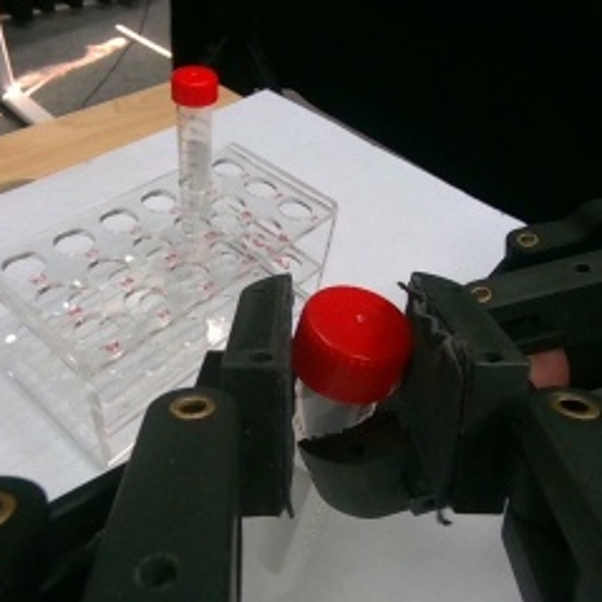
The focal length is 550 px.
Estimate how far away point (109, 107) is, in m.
0.50
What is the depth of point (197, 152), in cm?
26.4
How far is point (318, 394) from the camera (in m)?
0.10
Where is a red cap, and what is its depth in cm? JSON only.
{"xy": [353, 333], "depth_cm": 9.3}
